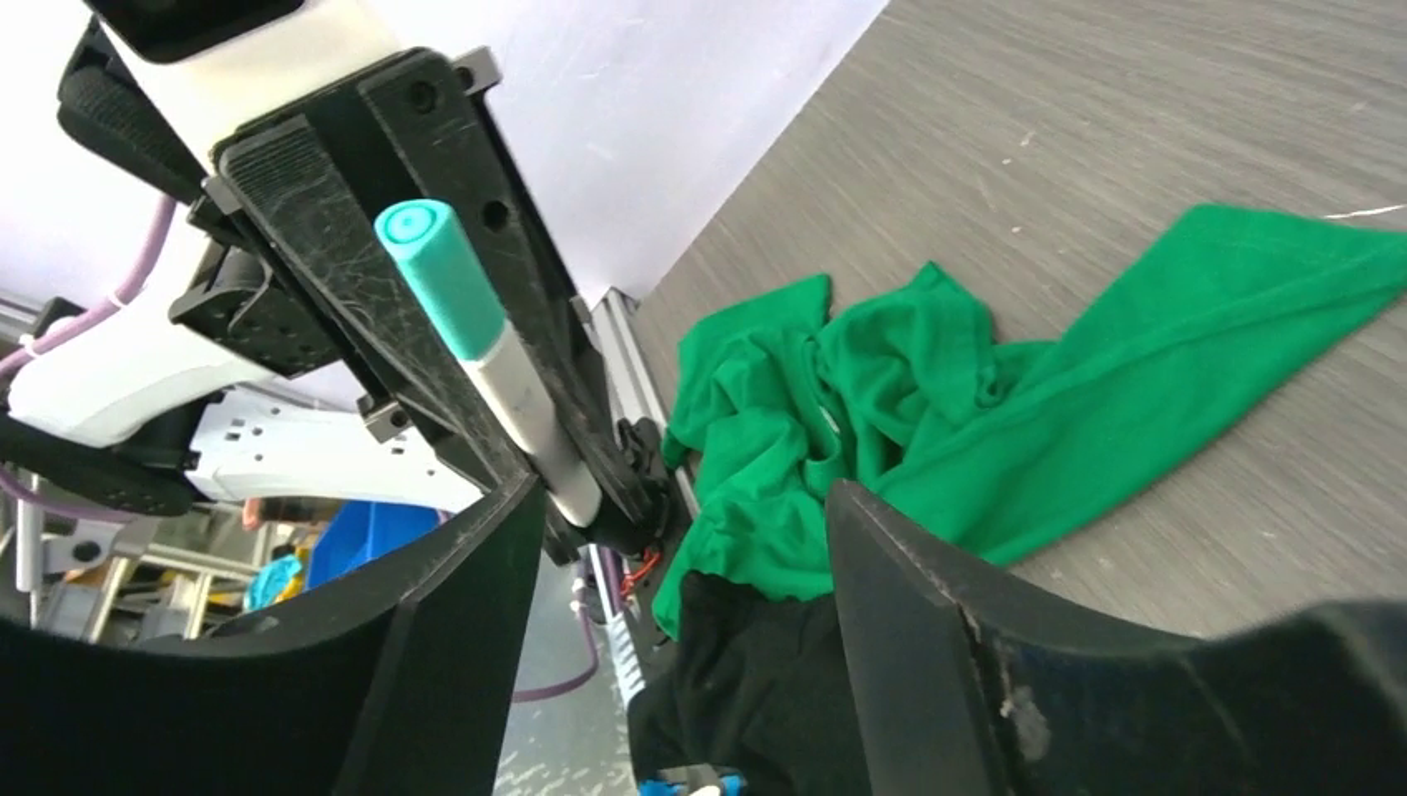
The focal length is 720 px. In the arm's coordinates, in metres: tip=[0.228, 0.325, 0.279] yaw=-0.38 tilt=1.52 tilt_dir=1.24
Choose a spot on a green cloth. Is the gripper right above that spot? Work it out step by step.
Green cloth: pixel (1012, 435)
Spot straight below the gripper: (1127, 702)
Error right in the image ≈ -0.001 m
Error up in the image ≈ 0.118 m
Image right, in the arm's axes = (cos(yaw), sin(yaw)) = (cos(-0.38), sin(-0.38)) = (0.929, -0.371)
Image up, in the arm's axes = (-sin(yaw), cos(yaw)) = (0.371, 0.929)
Move = error right × image right + error up × image up = -0.001 × (0.929, -0.371) + 0.118 × (0.371, 0.929) = (0.043, 0.110) m
New position = tip + move = (0.228, 0.325) + (0.043, 0.110) = (0.271, 0.435) m
Length of the move = √(0.043² + 0.110²) = 0.118 m
Lined up (within 0.02 m)? 0.118 ≥ 0.02, so no
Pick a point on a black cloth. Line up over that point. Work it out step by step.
Black cloth: pixel (749, 705)
Spot straight below the gripper: (1127, 702)
Error right in the image ≈ -0.151 m
Error up in the image ≈ 0.014 m
Image right, in the arm's axes = (cos(yaw), sin(yaw)) = (cos(-0.38), sin(-0.38)) = (0.929, -0.371)
Image up, in the arm's axes = (-sin(yaw), cos(yaw)) = (0.371, 0.929)
Move = error right × image right + error up × image up = -0.151 × (0.929, -0.371) + 0.014 × (0.371, 0.929) = (-0.135, 0.069) m
New position = tip + move = (0.228, 0.325) + (-0.135, 0.069) = (0.093, 0.394) m
Length of the move = √((-0.135)² + 0.069²) = 0.152 m
Already lined up (within 0.02 m)? 0.152 ≥ 0.02, so no
